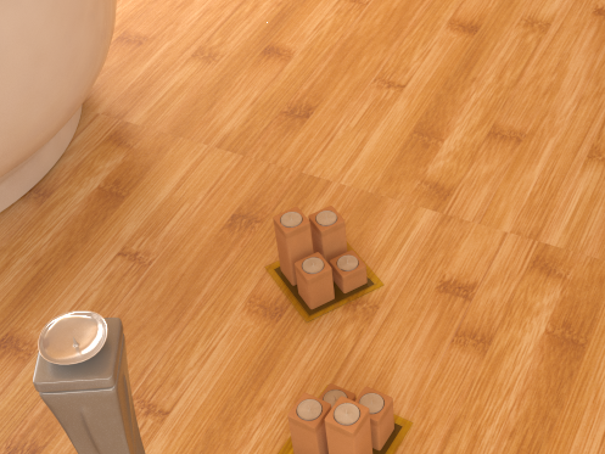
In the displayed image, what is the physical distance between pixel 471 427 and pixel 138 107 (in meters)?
0.96

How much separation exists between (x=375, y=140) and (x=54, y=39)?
61 cm

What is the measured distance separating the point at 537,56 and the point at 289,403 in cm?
94

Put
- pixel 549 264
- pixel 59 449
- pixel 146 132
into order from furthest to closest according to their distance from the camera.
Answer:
pixel 146 132
pixel 549 264
pixel 59 449

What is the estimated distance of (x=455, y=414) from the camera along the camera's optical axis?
5.02 feet

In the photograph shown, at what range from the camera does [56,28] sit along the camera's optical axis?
1662 millimetres

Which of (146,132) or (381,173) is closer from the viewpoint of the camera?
(381,173)

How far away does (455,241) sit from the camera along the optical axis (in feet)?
5.81

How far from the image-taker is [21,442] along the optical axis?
1.57 meters

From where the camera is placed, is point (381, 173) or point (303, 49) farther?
point (303, 49)

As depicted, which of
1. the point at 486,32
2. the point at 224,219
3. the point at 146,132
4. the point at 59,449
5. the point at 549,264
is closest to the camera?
the point at 59,449

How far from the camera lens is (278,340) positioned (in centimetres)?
166

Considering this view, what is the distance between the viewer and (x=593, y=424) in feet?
4.92

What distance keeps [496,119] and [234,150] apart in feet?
1.60

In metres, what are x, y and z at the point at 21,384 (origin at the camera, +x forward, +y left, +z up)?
(1.64, 0.42, -0.23)

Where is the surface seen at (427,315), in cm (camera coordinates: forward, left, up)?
(167, -19, -14)

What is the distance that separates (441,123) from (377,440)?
2.35ft

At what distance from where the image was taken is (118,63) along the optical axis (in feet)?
7.27

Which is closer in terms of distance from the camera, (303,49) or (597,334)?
(597,334)

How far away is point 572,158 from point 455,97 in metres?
0.27

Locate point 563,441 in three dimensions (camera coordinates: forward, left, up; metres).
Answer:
(1.48, -0.36, -0.29)

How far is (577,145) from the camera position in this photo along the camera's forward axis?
1912 millimetres

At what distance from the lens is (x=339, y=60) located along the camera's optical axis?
216 centimetres
